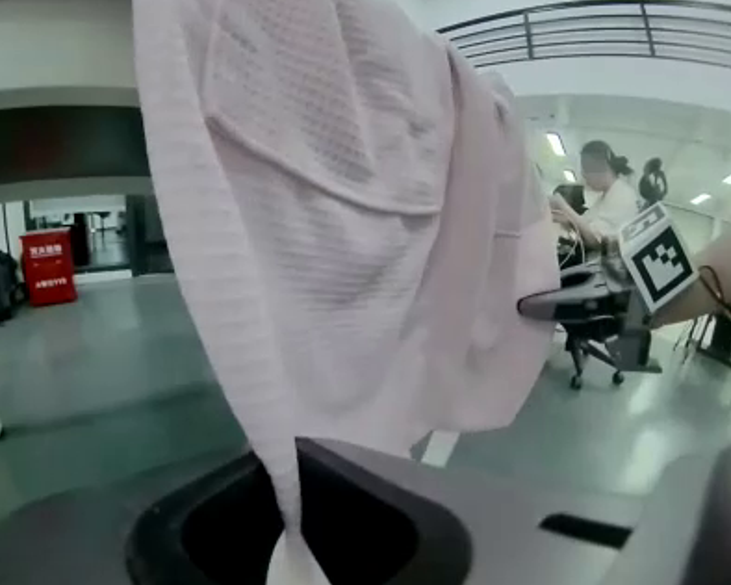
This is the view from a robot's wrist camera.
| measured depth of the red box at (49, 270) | 1.107 metres |
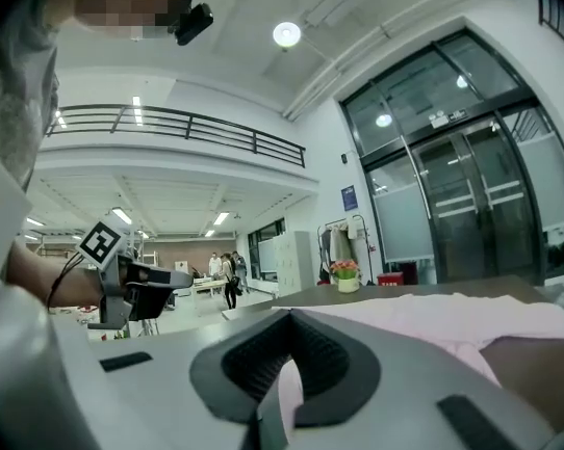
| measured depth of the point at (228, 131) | 2.690 metres |
